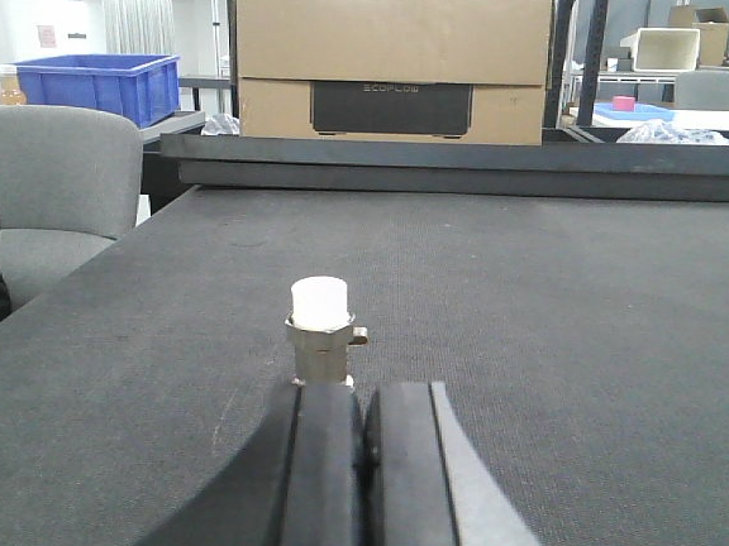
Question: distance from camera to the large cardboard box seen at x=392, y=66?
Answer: About 91.5 centimetres.

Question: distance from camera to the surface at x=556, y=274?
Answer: About 65.7 centimetres.

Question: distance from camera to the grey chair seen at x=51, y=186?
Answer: About 122.0 centimetres.

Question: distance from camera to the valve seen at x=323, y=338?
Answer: About 35.5 centimetres.

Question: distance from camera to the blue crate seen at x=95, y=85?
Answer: About 145.0 centimetres.

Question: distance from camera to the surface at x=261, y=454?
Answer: About 8.7 centimetres.

